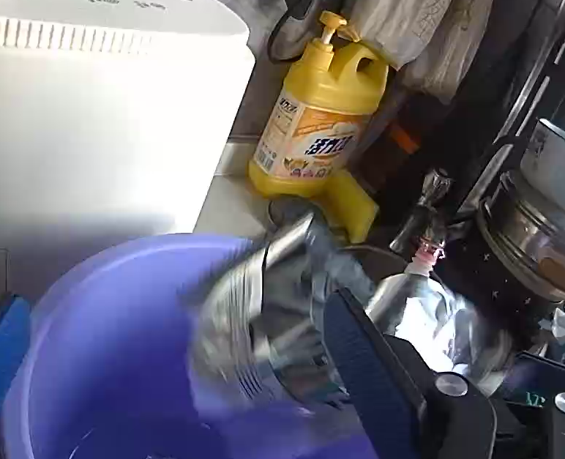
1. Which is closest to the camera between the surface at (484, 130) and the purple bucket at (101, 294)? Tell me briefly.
the purple bucket at (101, 294)
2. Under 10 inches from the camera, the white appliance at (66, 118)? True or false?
True
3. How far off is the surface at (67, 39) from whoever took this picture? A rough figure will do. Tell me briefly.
Roughly 6 inches from the viewpoint.
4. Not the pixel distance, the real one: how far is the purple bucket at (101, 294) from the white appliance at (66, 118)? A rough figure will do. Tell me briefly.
3 inches or so.
